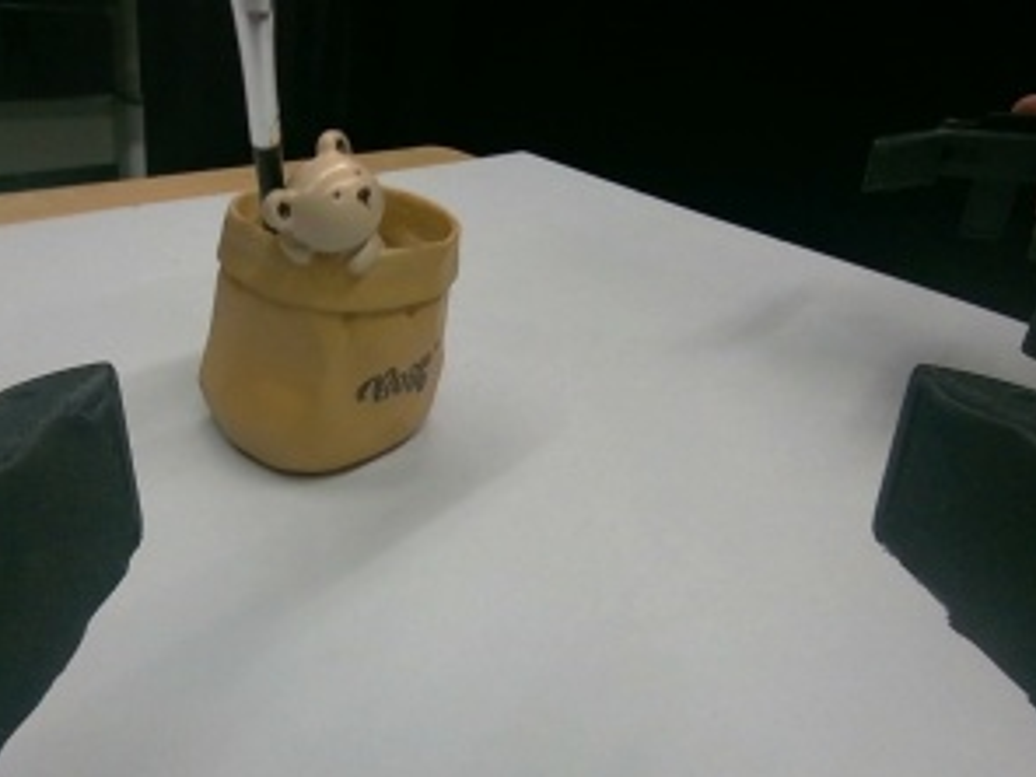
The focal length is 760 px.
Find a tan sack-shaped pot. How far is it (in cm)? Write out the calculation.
Location: (323, 351)
Edge pixels: (216, 312), (441, 345)
Size in the image = sqrt((441 - 216)^2 + (345 - 312)^2) = 227 px
Physical size: about 7.4 cm
Distance from the camera = focal length * physical size / size in the image = 760 * 7.4 / 227 = 24.8 cm
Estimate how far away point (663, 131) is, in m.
1.030
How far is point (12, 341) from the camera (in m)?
0.297
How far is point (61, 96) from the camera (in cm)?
164.1
